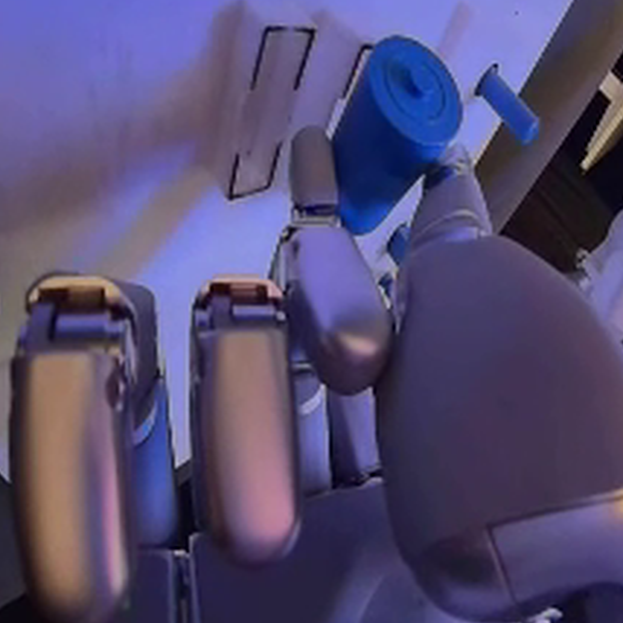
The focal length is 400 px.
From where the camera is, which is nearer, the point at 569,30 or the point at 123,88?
the point at 123,88

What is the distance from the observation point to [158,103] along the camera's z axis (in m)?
0.105

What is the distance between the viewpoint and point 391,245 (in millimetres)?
289

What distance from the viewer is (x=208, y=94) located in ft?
0.374

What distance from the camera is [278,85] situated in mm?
114

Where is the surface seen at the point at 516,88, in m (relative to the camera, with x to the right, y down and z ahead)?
(0.160, -0.141, 0.260)

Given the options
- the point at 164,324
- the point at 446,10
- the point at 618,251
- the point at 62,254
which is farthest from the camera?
the point at 618,251

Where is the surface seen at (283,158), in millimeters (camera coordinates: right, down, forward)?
(-11, -44, 140)

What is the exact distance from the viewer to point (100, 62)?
0.280 feet

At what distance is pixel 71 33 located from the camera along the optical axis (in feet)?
0.248

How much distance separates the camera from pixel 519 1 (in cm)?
17.7

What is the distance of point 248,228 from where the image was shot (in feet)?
0.585

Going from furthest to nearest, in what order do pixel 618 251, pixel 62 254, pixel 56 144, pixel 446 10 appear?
pixel 618 251 > pixel 446 10 > pixel 62 254 > pixel 56 144

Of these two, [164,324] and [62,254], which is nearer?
[62,254]

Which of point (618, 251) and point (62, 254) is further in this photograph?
point (618, 251)

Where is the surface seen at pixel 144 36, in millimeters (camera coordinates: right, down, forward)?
(-46, -55, 88)

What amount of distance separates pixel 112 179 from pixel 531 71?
30.2 cm

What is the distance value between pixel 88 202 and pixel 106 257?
0.92 inches

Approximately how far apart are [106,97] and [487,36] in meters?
0.196

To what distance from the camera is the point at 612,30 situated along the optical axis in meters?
0.346

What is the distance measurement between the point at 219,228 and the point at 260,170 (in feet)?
0.119

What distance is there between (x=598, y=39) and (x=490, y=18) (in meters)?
0.314

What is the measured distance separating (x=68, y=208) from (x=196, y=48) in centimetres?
5.4
